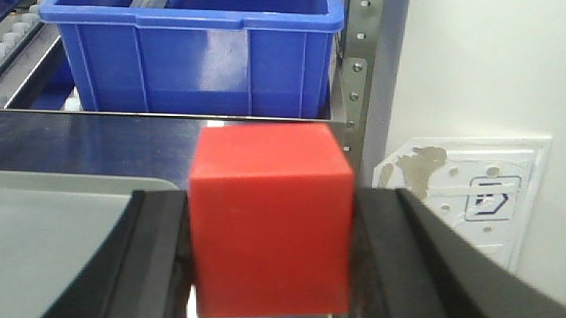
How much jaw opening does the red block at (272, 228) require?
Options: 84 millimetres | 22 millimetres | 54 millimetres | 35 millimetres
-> 35 millimetres
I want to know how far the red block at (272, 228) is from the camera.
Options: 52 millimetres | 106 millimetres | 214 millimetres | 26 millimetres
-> 106 millimetres
